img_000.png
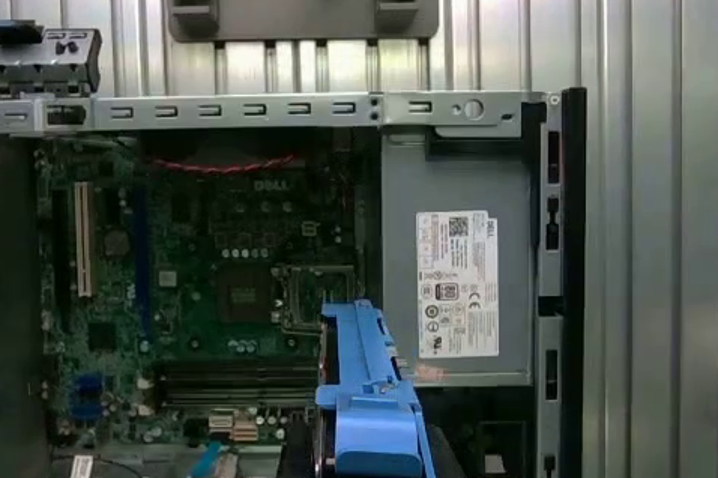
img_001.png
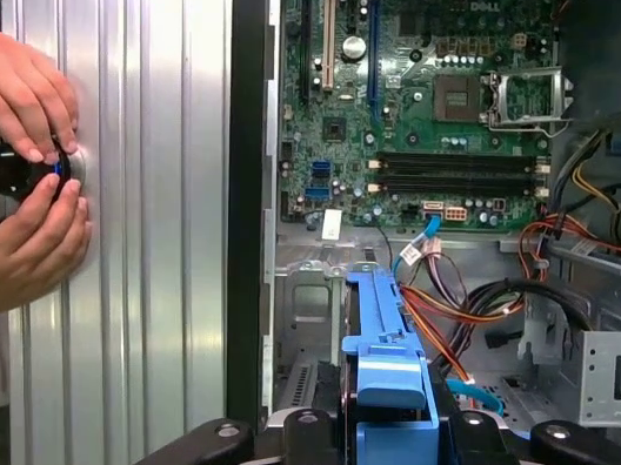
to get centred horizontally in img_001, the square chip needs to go left.
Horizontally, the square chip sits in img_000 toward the left.
